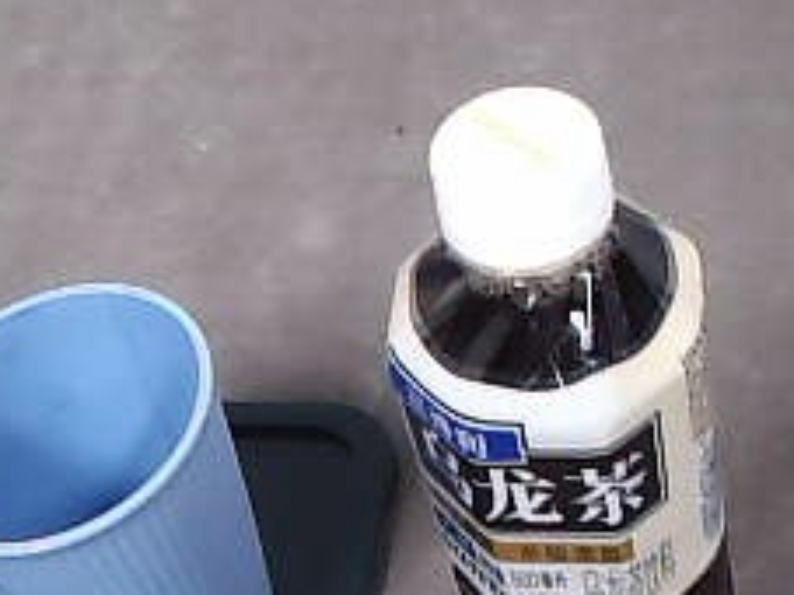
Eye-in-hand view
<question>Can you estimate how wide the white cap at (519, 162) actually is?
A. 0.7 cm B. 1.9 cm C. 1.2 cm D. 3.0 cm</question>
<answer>D.</answer>
